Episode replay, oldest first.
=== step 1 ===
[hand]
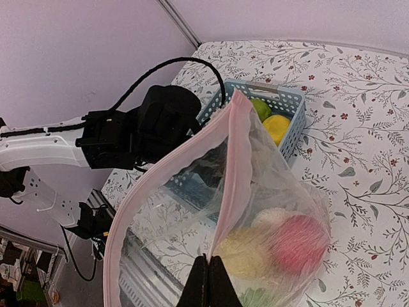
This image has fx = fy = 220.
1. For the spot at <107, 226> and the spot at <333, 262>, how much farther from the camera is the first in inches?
around 11.1 inches
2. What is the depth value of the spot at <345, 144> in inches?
around 14.3 inches
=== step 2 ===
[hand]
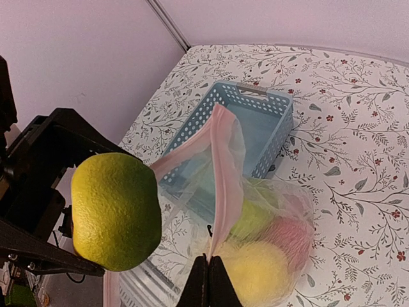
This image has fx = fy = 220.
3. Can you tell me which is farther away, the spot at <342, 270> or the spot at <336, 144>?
the spot at <336, 144>
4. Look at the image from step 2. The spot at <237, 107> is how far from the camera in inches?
around 21.7 inches
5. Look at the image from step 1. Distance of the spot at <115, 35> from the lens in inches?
around 24.9 inches
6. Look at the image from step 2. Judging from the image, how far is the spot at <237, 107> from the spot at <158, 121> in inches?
around 10.8 inches
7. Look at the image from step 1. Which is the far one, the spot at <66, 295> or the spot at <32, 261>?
the spot at <32, 261>
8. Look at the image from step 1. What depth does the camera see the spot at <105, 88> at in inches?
around 26.5 inches
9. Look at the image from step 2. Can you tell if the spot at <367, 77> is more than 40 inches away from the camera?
nope
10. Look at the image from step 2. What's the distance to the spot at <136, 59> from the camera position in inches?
around 29.3 inches
